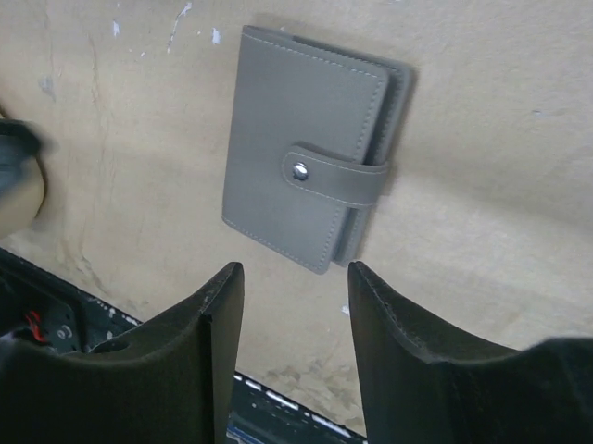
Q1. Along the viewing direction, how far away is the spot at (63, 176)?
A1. Depth: 31.1 cm.

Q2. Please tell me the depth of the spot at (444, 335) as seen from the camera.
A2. Depth: 8.0 cm.

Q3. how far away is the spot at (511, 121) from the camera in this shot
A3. The spot at (511, 121) sits about 15.9 cm away.

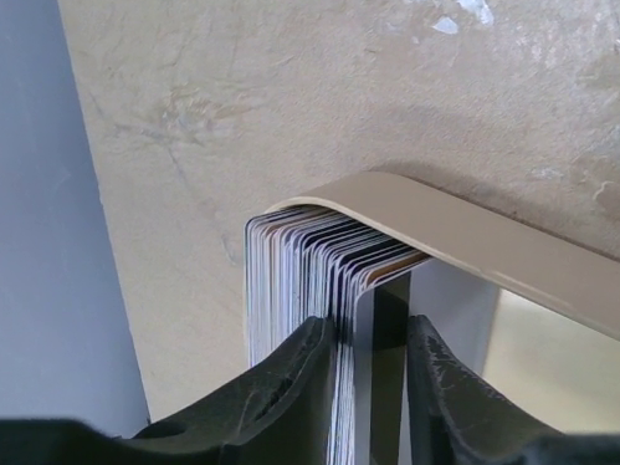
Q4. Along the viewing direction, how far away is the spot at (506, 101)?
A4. Depth: 15.4 cm.

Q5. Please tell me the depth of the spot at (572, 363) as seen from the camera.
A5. Depth: 16.7 cm.

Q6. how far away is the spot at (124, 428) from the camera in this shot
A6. The spot at (124, 428) sits about 45.7 cm away.

